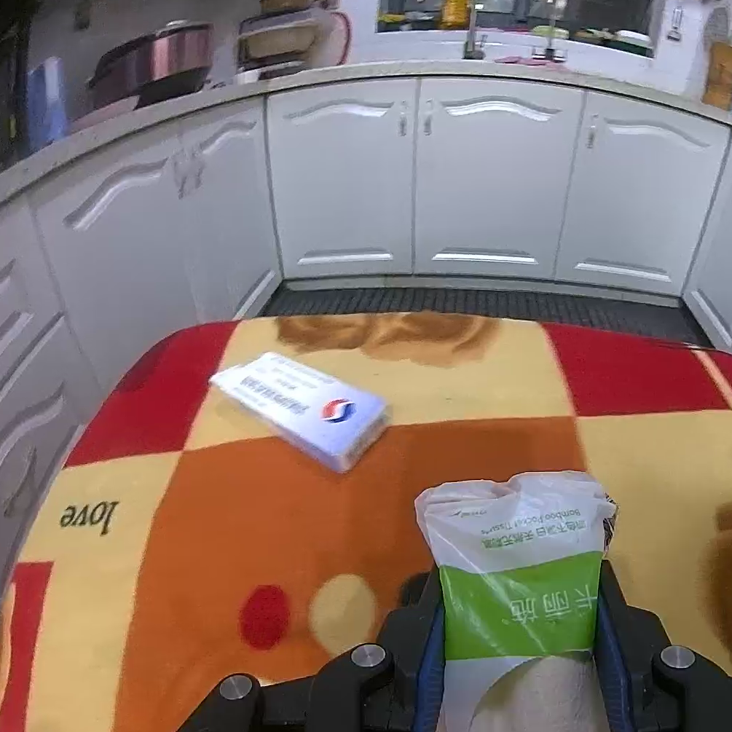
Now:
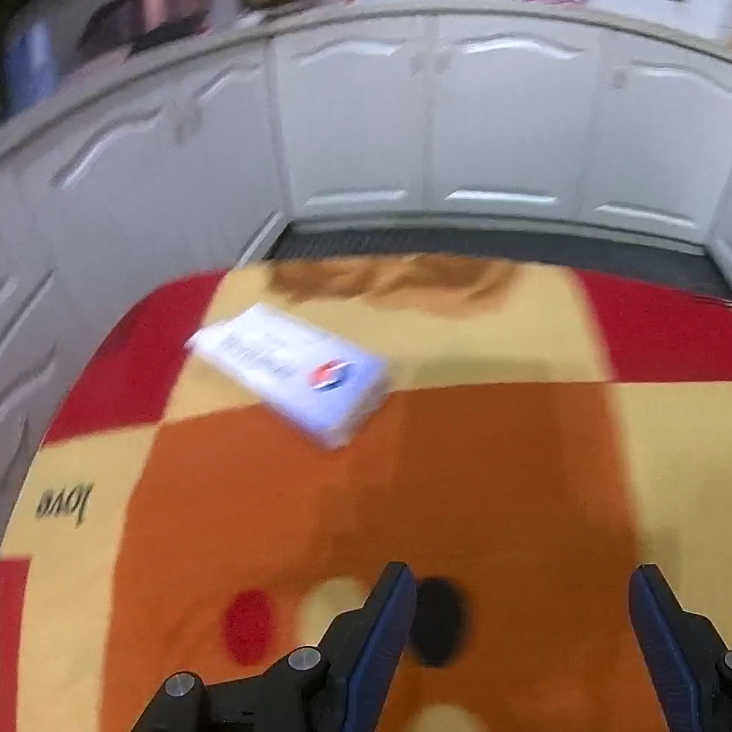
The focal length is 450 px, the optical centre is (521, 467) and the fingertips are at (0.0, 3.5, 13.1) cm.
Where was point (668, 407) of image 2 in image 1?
[632, 435]
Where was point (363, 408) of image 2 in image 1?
[365, 439]
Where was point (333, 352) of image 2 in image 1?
[339, 393]
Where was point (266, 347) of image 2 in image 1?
[280, 387]
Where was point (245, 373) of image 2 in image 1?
[262, 408]
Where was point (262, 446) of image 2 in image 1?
[277, 470]
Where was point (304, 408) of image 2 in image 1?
[315, 438]
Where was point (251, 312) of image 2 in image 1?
[264, 358]
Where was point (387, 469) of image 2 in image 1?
[387, 490]
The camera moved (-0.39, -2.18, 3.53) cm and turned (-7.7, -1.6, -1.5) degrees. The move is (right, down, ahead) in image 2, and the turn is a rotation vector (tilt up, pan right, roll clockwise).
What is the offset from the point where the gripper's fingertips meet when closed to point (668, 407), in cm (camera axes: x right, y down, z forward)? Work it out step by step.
In image 1: (632, 435)
Lens distortion: too large to triangulate
Depth ~ 23.2 cm
Right of the camera ~ 7.9 cm
Down from the camera ~ -3.2 cm
Offset = (right, down, depth) - fingertips = (7.9, -3.2, 23.2) - (0.0, 3.5, 13.1) = (7.9, -6.7, 10.1) cm
Between the fingers? no
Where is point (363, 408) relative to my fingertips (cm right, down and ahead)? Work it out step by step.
In image 1: (365, 439)
Lens distortion: small
With the camera's turn undone = (365, 439) rotated by (7.7, 1.6, 1.5) degrees = (378, 374)
Parallax in y = 374 - 408 = -34 px
Pixels from centre = 374 - 467 = -93 px
Depth = (focal length * move down - pixels from centre * move ahead) / parallax = (450 * (-2.18) - (-93) * 3.53) / (-34) = (-981 - (-328.29)) / (-34) = -652.71 / (-34) = 19.2 cm
Right of the camera ~ -7.1 cm
Down from the camera ~ -2.6 cm
Offset = (right, down, depth) - fingertips = (-7.1, -2.6, 19.2) - (0.0, 3.5, 13.1) = (-7.1, -6.1, 6.1) cm
Between the fingers? no
